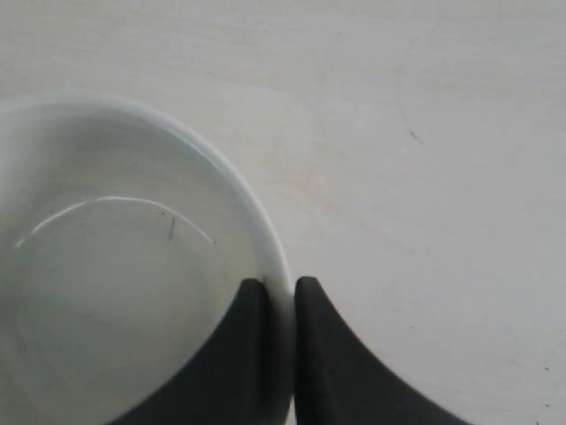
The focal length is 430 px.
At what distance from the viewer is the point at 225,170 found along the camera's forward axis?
0.569 feet

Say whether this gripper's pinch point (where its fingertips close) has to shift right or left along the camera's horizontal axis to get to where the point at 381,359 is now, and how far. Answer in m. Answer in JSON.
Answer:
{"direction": "right", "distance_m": 0.039}

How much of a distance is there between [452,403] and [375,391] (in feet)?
0.395

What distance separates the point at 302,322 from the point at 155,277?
84mm

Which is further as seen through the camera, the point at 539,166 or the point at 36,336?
the point at 539,166

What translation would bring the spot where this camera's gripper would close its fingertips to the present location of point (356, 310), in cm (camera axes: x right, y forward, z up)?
(3.0, 4.9, -1.3)

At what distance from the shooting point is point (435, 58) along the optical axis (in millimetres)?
181

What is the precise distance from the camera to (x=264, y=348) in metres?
0.082

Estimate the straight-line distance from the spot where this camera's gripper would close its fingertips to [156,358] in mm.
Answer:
62

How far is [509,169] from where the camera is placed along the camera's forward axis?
0.177 m

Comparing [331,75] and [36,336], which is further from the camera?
[331,75]

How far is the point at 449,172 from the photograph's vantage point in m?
0.176

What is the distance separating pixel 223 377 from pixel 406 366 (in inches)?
4.60

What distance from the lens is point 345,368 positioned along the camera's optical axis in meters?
0.075

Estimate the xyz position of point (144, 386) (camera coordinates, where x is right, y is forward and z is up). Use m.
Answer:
(-0.048, 0.153, -0.067)

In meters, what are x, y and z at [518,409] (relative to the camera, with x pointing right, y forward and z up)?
(0.090, 0.167, -0.082)

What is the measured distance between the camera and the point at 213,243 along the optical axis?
16.0cm

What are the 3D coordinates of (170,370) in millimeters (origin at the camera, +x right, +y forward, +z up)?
(-39, 155, -62)

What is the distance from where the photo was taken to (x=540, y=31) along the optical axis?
0.603ft

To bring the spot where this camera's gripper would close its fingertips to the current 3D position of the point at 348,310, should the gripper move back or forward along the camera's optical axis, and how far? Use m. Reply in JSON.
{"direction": "forward", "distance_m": 0.049}

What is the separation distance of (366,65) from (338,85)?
0.048ft

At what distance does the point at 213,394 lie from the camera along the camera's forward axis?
66 millimetres

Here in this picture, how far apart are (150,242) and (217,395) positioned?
4.04 inches

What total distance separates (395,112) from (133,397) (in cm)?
14.5
